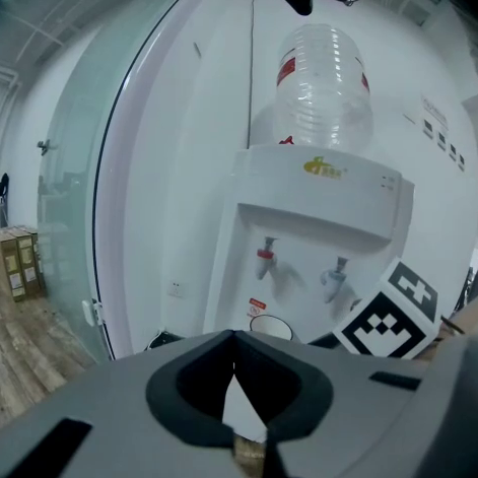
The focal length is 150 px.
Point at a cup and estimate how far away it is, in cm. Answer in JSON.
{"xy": [271, 326], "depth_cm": 28.0}
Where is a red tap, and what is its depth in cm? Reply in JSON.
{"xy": [265, 260], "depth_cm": 22.6}
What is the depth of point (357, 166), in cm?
15.8
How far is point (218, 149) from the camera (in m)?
0.493
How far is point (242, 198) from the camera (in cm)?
24.5
